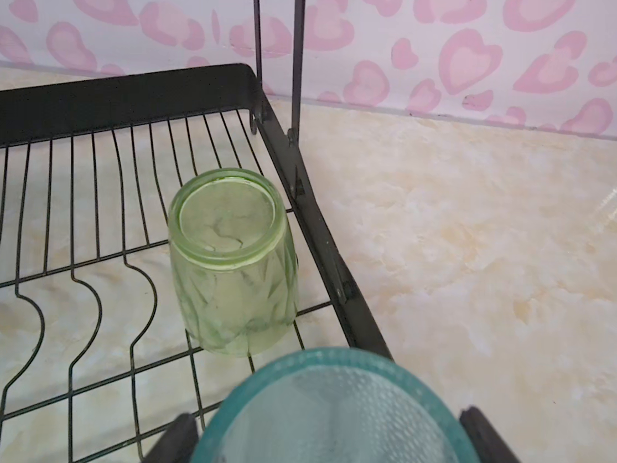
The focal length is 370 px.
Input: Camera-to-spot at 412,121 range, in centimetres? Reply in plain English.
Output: The picture puts the spot at 412,121 at a depth of 45.5 cm.
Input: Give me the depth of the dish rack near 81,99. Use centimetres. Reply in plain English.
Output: The distance from the camera to the dish rack near 81,99 is 34.6 cm.
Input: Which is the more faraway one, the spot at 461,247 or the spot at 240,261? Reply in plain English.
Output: Of the spot at 461,247 and the spot at 240,261, the one with the larger depth is the spot at 461,247.
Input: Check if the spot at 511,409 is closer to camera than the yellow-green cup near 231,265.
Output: no
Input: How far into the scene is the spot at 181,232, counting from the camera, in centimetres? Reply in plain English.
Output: The spot at 181,232 is at a depth of 19.6 cm.
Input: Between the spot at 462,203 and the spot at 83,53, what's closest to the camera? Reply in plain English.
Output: Of the two, the spot at 462,203 and the spot at 83,53, the one nearest the camera is the spot at 462,203.
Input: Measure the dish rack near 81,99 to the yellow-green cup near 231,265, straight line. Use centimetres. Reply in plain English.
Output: The straight-line distance between the dish rack near 81,99 and the yellow-green cup near 231,265 is 26.4 cm.
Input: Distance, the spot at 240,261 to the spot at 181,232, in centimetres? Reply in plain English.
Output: The direct distance between the spot at 240,261 and the spot at 181,232 works out to 3.5 cm.
